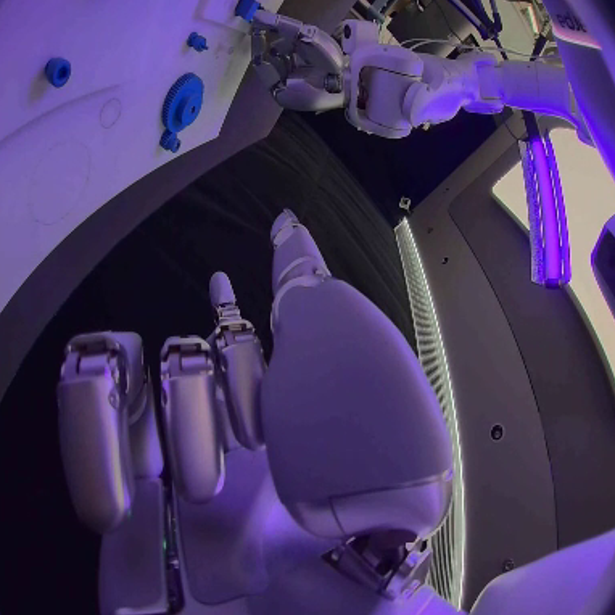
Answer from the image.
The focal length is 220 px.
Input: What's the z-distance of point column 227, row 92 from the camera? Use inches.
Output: 10.1in.
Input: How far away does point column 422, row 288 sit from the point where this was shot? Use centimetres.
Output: 183.4cm.
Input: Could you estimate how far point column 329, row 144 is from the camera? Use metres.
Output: 2.488m.
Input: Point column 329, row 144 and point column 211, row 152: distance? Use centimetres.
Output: 260.2cm.
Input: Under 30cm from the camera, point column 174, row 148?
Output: Yes.
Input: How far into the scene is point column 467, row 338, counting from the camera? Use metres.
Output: 1.246m.
